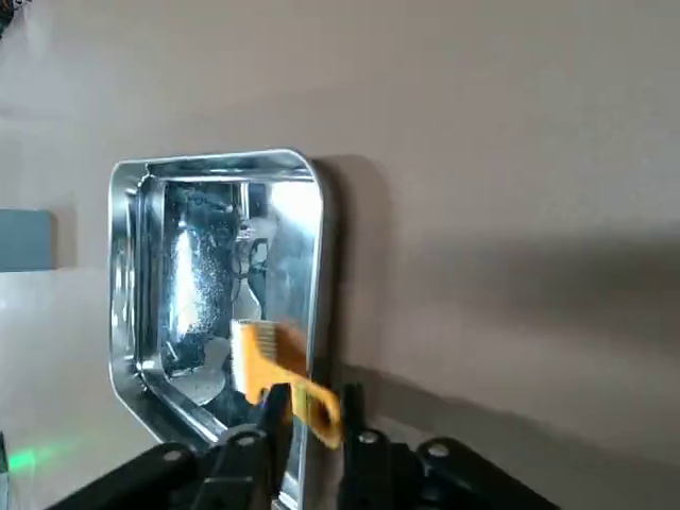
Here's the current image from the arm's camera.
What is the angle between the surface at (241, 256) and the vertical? about 90°
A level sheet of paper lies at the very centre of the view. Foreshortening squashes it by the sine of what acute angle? about 46°
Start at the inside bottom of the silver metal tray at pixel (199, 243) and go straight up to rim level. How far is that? about 0.022 m
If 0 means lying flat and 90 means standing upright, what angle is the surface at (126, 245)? about 62°
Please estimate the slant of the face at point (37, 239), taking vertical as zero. about 3°
